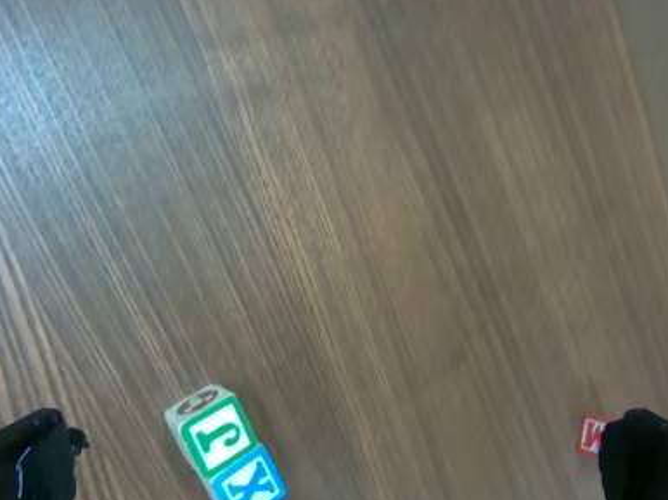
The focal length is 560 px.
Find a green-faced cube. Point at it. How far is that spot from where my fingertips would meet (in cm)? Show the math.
Where the fingertips would meet: pixel (341, 439), depth ≈ 9.5 cm
Green-faced cube: pixel (205, 419), depth ≈ 25.7 cm
Ahead = object depth - fingertip depth = 25.7 - 9.5 = 16.2 cm
Right of the fingertips ≈ -6.4 cm
Down from the fingertips ≈ 4.8 cm
Straight-line distance = √(ahead² + right² + down²) = √(16.2² + (-6.4)² + 4.8²) = 18.1 cm
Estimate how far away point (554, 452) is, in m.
0.417
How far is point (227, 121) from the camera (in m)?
0.302
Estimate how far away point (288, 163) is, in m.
0.319
